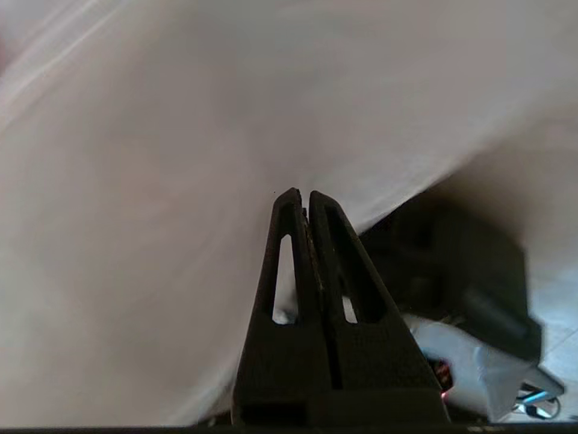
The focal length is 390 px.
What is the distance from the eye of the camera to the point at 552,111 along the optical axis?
408 millimetres

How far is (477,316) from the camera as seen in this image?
1.356 ft

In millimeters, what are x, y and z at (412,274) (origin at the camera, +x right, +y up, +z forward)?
(136, -63, 431)

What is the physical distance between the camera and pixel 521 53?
37.2cm

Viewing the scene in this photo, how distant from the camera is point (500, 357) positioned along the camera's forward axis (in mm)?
431

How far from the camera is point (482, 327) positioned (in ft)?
1.358

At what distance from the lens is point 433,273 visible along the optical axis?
0.433m

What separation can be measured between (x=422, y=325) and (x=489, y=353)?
8.4cm

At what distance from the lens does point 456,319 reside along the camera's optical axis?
40.0 centimetres

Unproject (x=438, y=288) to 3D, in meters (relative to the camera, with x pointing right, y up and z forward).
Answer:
(0.161, -0.077, 0.422)

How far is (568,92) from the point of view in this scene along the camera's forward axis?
0.388 meters

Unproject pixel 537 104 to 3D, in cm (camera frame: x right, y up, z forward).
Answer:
(25.8, 11.7, 40.8)

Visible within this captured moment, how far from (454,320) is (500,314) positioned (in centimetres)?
7.8

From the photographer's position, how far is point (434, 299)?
41.3 centimetres
